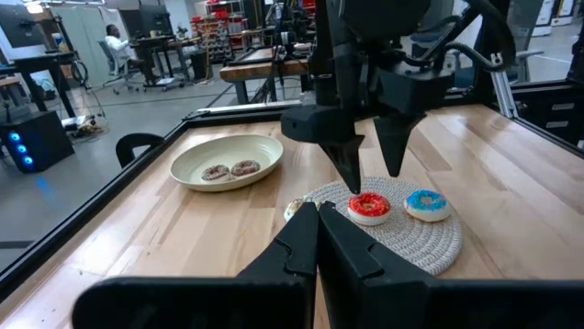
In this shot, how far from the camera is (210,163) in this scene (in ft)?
1.892

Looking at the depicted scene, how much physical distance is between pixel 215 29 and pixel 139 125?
2173 mm

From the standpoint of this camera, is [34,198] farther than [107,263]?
Yes

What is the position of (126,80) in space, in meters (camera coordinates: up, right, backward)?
(1.353, -2.671, -4.775)

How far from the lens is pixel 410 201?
362 millimetres

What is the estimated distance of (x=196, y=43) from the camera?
15.682ft

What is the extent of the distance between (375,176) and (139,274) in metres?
0.342

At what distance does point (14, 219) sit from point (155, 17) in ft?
12.688

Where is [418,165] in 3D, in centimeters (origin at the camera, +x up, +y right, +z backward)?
(-0.2, 20.7, -48.6)

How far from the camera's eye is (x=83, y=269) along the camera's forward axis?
35.1 cm

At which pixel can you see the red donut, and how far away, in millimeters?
(370,206), 360 millimeters

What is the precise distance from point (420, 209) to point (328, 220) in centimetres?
29.6

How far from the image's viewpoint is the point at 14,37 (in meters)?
3.264

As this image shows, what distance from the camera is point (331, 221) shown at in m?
0.087

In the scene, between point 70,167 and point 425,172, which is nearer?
point 425,172

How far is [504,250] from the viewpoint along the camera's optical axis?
12.21 inches

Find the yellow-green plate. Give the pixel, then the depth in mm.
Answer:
[196,156], 581 mm

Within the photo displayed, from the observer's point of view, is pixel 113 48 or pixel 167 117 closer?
pixel 167 117

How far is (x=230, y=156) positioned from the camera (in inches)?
23.34
